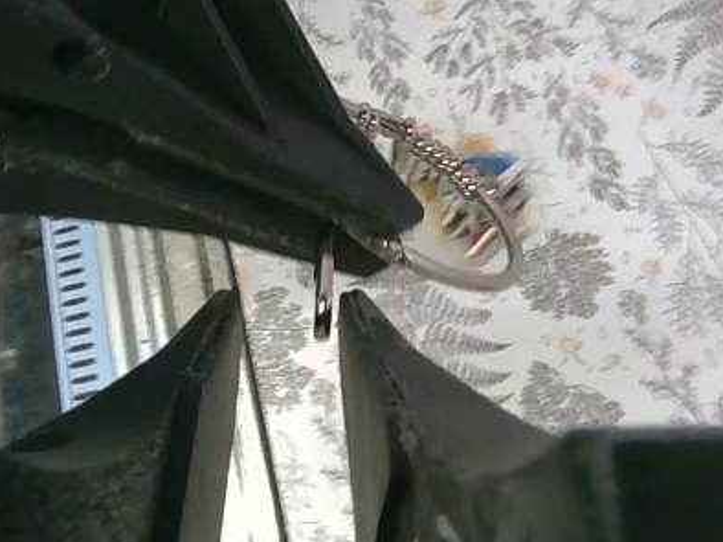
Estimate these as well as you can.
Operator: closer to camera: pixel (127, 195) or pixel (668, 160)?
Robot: pixel (127, 195)
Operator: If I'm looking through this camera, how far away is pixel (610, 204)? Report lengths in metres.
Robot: about 0.483 meters
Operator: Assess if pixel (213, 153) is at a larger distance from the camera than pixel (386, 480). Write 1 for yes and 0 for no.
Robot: 1
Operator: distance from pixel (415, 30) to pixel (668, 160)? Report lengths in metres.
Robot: about 0.195 meters
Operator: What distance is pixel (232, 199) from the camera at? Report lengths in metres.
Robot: about 0.150 meters
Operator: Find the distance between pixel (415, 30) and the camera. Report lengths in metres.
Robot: about 0.521 meters
